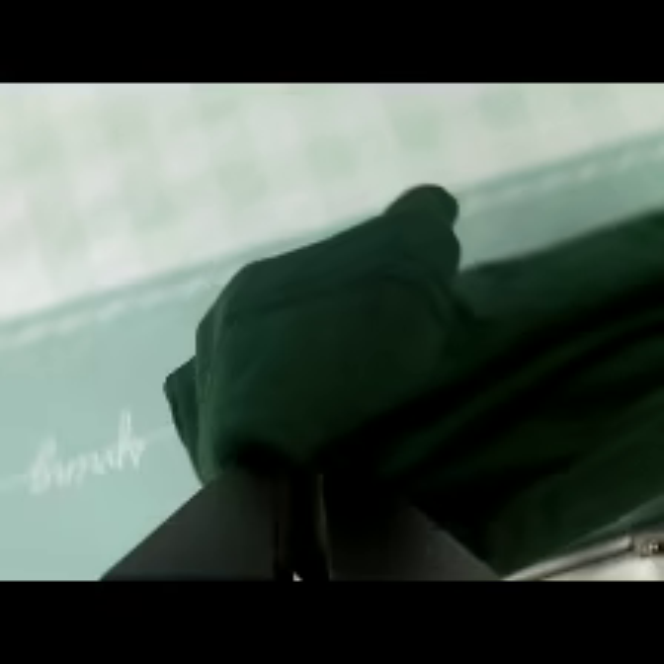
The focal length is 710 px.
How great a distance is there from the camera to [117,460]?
0.578m

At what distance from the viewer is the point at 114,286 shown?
0.589 meters

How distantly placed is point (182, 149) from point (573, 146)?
1.092 ft

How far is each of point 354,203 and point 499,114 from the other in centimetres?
14.9

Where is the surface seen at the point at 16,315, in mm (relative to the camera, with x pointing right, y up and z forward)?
(-243, 23, 589)

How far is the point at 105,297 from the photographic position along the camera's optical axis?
588 mm

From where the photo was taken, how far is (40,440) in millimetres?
581

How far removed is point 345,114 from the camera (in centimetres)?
61.0

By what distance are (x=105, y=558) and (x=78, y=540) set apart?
1.02 inches

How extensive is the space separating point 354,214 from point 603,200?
210 mm

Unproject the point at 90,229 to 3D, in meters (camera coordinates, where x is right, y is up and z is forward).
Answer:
(-0.183, 0.095, 0.595)

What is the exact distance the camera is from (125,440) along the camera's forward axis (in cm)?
57.9

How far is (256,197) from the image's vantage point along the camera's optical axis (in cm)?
59.9

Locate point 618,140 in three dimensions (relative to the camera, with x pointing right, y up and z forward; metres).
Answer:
(0.263, 0.173, 0.608)

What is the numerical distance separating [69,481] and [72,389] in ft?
0.245

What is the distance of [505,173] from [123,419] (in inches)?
14.92

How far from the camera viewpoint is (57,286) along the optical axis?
0.591 metres

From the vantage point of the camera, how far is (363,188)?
60.0 centimetres
